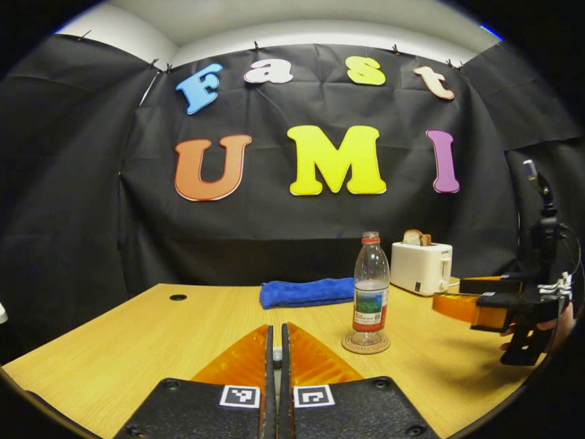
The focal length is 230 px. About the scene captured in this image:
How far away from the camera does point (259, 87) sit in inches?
31.92

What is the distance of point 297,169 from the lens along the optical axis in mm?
754

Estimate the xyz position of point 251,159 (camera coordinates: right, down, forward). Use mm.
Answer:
(-146, -251, 769)

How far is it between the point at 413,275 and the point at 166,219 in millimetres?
853

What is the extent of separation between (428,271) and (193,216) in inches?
30.40

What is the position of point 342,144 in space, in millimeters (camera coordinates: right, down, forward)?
(184, -314, 762)

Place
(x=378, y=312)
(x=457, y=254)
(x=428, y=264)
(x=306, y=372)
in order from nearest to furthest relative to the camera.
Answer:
(x=306, y=372), (x=378, y=312), (x=428, y=264), (x=457, y=254)

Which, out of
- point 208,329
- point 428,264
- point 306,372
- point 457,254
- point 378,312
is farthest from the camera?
point 457,254

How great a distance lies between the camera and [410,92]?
780 mm

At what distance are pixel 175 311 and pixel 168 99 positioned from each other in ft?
3.495

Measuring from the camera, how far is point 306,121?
77.8cm

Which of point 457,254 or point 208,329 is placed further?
point 457,254

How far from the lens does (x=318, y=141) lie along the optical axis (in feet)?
2.508

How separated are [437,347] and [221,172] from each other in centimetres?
84.4

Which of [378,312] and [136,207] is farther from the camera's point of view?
[136,207]

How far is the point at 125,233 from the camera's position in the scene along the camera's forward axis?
0.713 meters

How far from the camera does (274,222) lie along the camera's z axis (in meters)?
0.729

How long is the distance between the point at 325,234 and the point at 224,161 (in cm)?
47.3

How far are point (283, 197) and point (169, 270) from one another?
53.1 centimetres

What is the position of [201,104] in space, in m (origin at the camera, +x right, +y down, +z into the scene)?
(-0.398, -0.606, 0.820)

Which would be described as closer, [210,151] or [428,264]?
[428,264]

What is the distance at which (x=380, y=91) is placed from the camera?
31.40 inches

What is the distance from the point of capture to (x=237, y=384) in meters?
0.067
